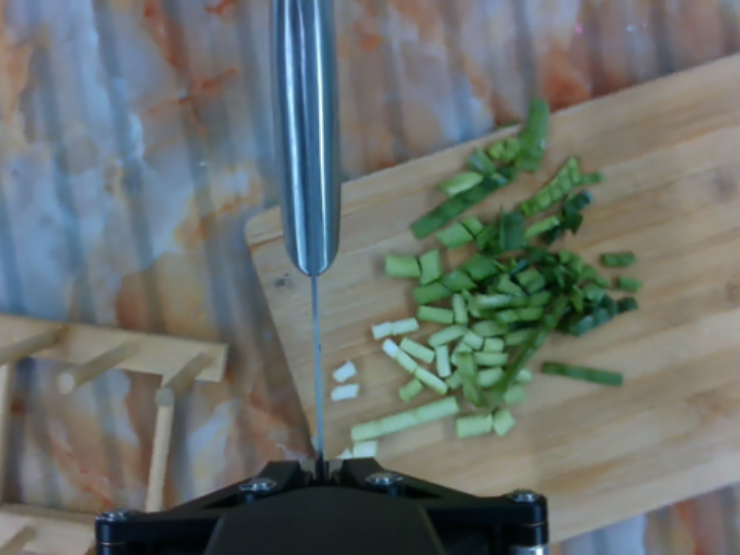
[request] Is the surface at (387, 108) nearer than 1000 mm to the camera or not?
A) No B) Yes
[reply] B) Yes
[request] How far off is the surface at (509, 318) from whoever took this picture?
A) 393 mm B) 576 mm C) 845 mm D) 268 mm
[reply] A) 393 mm
[request] Camera distance of the surface at (285, 293)?
A) 401 mm B) 799 mm
[reply] A) 401 mm
[request] depth from camera for the surface at (682, 352)
A) 713 mm B) 242 mm C) 415 mm
[reply] C) 415 mm
[request] i need the depth for the surface at (37, 373)
A) 104 mm B) 409 mm C) 206 mm
[reply] B) 409 mm
[request] Range to the surface at (39, 390)?
A) 253 mm B) 410 mm
[reply] B) 410 mm
